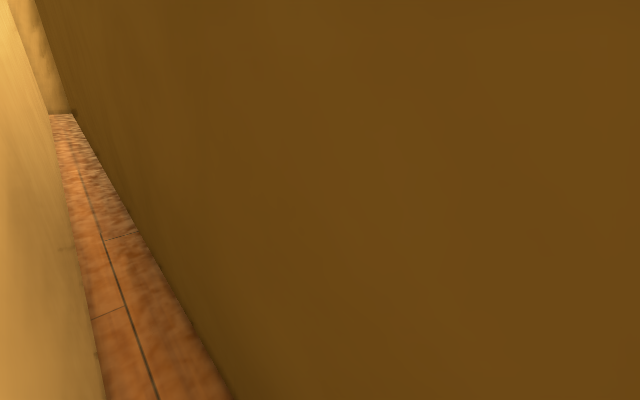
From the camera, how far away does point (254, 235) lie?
0.943ft

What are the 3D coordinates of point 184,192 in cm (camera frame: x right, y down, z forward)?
(-22.5, -1.2, 44.7)

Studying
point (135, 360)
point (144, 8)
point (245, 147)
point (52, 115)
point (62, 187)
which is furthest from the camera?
point (52, 115)

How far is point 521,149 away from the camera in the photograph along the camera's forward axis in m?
0.10

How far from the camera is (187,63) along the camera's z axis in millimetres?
300

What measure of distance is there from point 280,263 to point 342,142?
0.15m

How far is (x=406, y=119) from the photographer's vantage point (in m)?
0.13

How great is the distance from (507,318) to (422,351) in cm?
5.9

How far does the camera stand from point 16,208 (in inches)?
15.45

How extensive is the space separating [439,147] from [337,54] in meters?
0.08

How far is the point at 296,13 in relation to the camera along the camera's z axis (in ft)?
0.53

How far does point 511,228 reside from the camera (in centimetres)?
10.7

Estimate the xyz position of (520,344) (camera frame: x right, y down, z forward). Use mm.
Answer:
(86, 62, 116)

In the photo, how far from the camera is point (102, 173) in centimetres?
163.6

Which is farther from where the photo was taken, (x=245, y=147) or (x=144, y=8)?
(x=144, y=8)

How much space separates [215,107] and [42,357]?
327 millimetres

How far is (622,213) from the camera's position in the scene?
0.274 ft

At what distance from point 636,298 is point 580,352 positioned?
0.098 feet

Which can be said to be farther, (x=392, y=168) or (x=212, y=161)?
(x=212, y=161)

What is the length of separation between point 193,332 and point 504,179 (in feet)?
2.70

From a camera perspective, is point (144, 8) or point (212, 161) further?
point (144, 8)

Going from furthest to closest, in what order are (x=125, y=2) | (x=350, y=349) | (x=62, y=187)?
(x=62, y=187)
(x=125, y=2)
(x=350, y=349)

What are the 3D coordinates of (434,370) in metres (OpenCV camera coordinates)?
(0.066, 0.098, 0.154)
